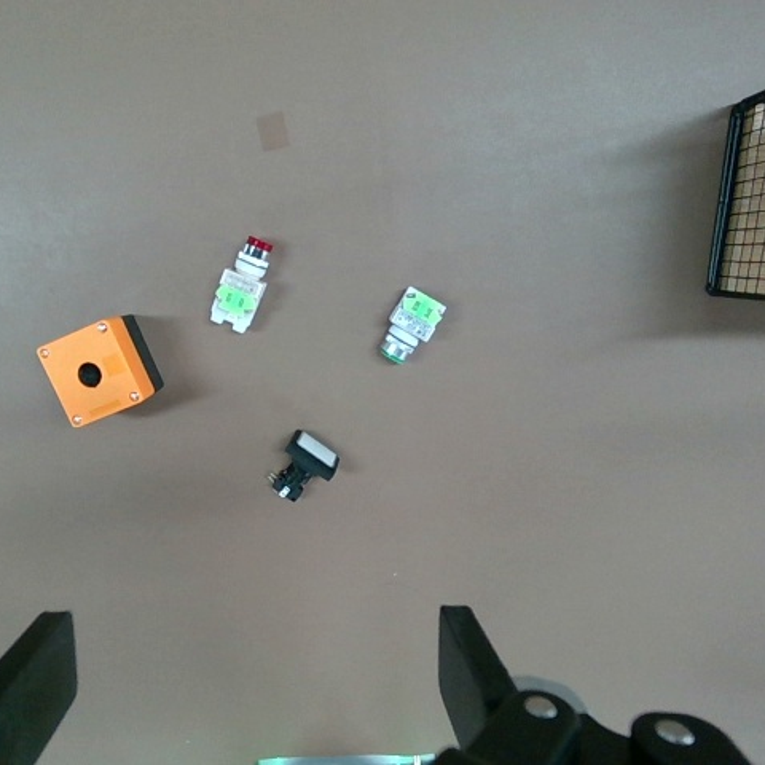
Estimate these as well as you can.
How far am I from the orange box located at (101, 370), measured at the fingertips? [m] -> 0.404 m.
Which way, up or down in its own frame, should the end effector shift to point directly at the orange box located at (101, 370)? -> Up.
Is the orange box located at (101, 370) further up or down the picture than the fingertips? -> Up.
